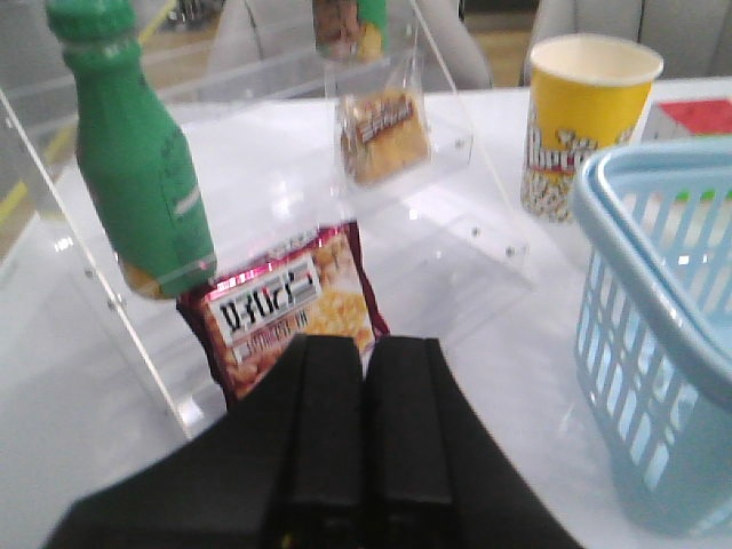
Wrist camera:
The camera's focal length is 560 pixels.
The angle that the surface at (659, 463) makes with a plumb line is 6 deg.
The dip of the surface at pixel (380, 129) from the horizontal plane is 82 deg.
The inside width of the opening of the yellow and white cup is 10.1cm.
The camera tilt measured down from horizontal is 42 deg.
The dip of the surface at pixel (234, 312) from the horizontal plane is 72 deg.
